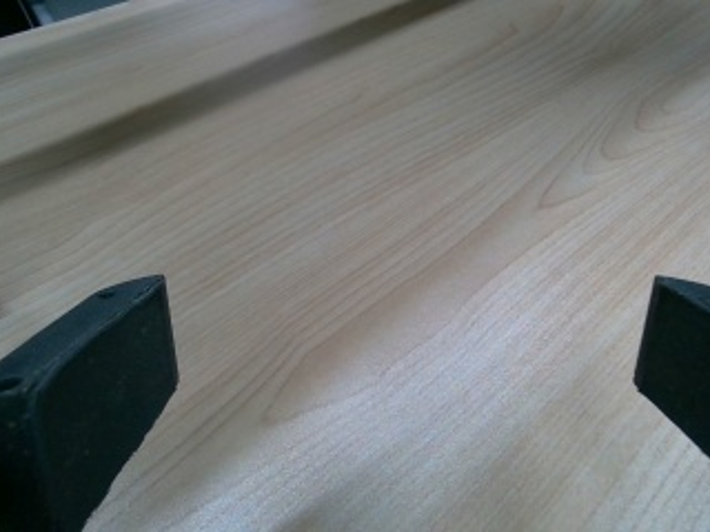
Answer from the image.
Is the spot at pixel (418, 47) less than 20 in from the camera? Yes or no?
Yes
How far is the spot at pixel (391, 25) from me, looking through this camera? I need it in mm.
340 mm
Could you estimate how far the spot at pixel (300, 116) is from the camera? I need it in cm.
25.7 cm
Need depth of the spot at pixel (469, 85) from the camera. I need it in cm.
26.4 cm
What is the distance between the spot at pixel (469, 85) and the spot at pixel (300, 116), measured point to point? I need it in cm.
9.4 cm
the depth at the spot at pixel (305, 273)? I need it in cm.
17.2 cm
